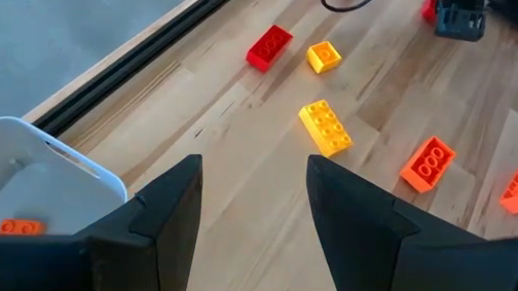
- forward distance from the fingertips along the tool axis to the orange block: 14.4 centimeters
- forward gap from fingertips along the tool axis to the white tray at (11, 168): 18.4 centimeters
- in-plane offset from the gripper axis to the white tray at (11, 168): Left: 22.1 centimeters and down: 10.2 centimeters
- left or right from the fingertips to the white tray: Left
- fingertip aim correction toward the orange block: Left: 19.7 centimeters and down: 14.0 centimeters
